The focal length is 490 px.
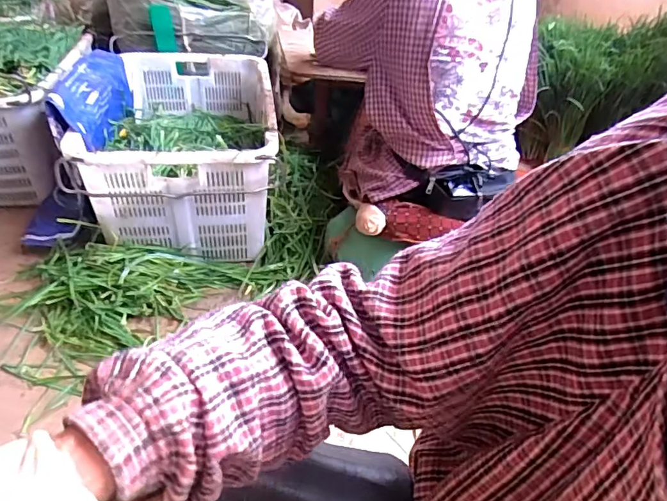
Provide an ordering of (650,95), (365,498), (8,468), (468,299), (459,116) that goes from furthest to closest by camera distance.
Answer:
(650,95) > (459,116) > (365,498) > (468,299) > (8,468)

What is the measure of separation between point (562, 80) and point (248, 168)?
1.114 metres

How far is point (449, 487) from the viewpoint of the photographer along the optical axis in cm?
34.8

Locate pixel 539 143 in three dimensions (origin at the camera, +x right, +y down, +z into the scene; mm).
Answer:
(696, -360, 1650)

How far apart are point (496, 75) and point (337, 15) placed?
0.361m

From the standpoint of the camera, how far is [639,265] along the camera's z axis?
234 mm

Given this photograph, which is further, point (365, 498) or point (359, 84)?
point (359, 84)

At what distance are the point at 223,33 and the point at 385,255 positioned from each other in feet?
2.841

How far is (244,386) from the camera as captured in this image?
28.5cm

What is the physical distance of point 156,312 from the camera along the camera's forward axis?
1.083 m

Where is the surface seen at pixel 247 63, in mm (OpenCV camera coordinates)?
(-256, -556, 1449)

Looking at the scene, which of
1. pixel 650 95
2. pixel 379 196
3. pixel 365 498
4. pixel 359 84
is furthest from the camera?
pixel 650 95

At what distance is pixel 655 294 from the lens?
233mm

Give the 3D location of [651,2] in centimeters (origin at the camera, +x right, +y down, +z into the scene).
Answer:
(121.5, -94.8, 186.5)

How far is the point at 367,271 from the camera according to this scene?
1.145 meters

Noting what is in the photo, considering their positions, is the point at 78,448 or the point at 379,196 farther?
the point at 379,196

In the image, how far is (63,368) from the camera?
0.957 metres

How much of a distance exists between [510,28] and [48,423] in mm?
1129

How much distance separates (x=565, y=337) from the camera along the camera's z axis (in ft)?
0.923

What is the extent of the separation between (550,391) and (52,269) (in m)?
1.097

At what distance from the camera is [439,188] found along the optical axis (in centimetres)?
103.9

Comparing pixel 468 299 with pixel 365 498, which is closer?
pixel 468 299

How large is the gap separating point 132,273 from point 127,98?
552 mm
